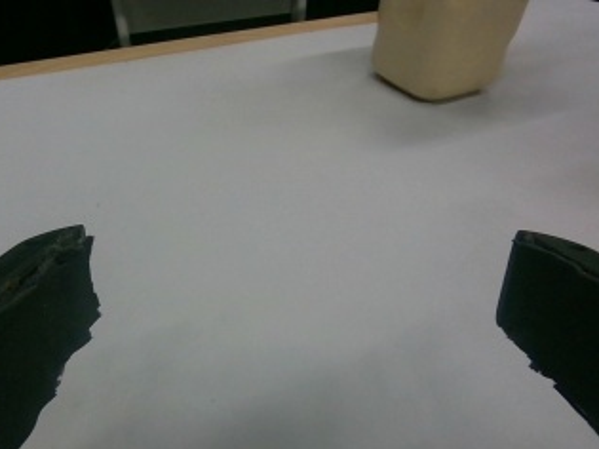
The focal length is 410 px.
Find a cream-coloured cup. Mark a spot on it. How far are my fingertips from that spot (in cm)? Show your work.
Where the fingertips would meet: pixel (292, 256), depth ≈ 11.4 cm
Cream-coloured cup: pixel (442, 39), depth ≈ 28.4 cm
Ahead = object depth - fingertip depth = 28.4 - 11.4 = 17.0 cm
Right of the fingertips ≈ 11.8 cm
Down from the fingertips ≈ -13.9 cm
Total distance = √(ahead² + right² + down²) = √(17.0² + 11.8² + (-13.9)²) = 24.9 cm
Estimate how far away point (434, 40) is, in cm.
28.7
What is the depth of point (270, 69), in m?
0.371
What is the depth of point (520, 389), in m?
0.151
